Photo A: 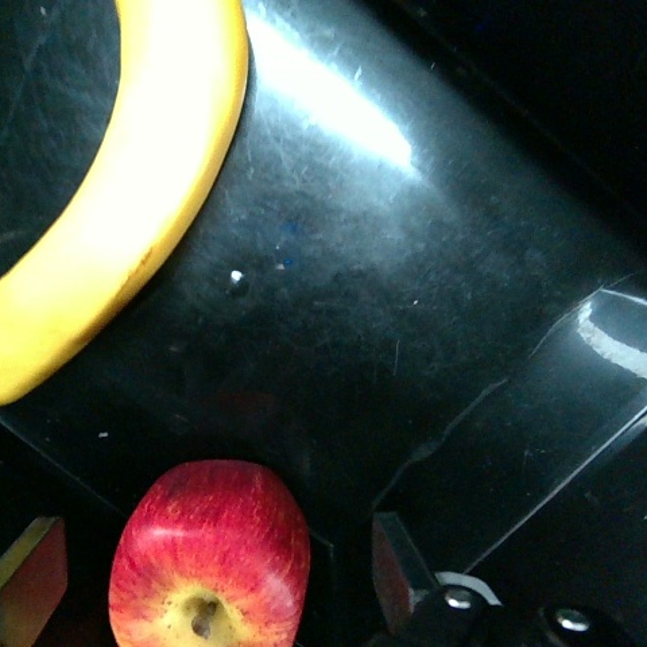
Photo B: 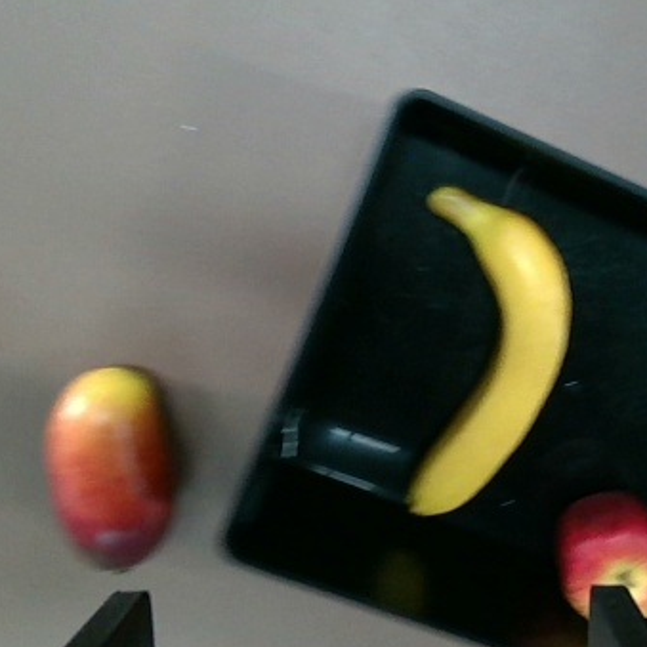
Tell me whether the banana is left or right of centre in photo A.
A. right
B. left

B

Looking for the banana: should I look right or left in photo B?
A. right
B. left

A

